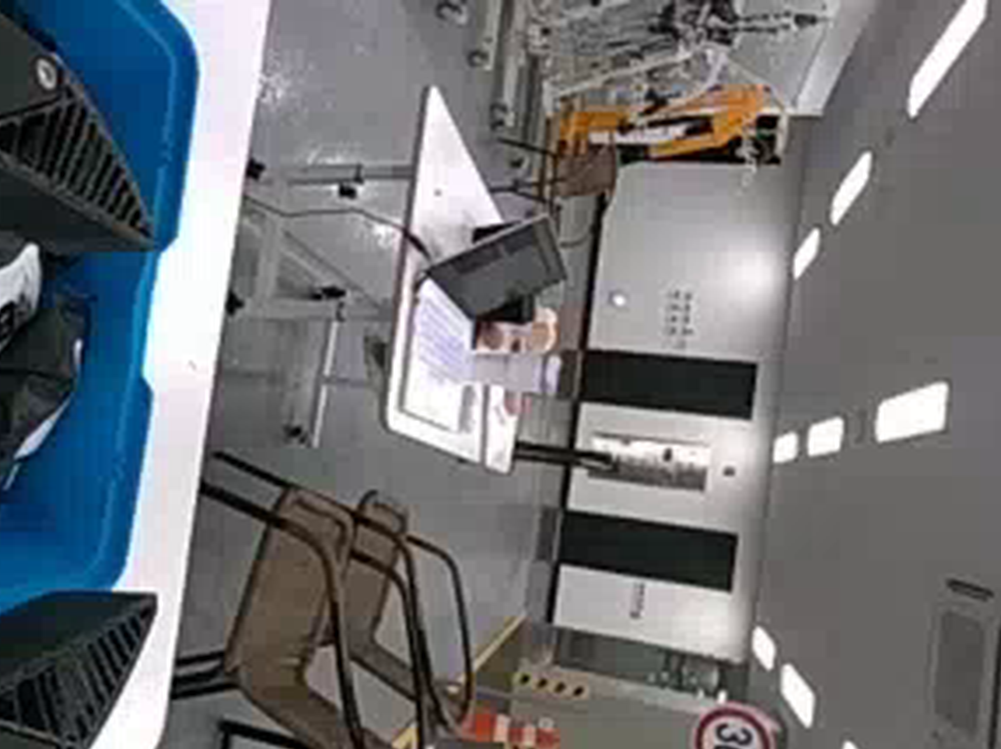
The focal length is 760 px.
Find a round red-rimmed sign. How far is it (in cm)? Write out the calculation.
Pixel: (733, 743)
Edge pixels: (694, 745), (775, 745)
Size in pixels = 775 - 694 = 81 px
Actual size: about 45.1 cm
Depth = focal length * actual size / size in pixels = 760 * 45.1 / 81 = 423.2 cm
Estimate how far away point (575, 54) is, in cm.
524.6
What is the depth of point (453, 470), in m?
4.823
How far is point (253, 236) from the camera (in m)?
2.209
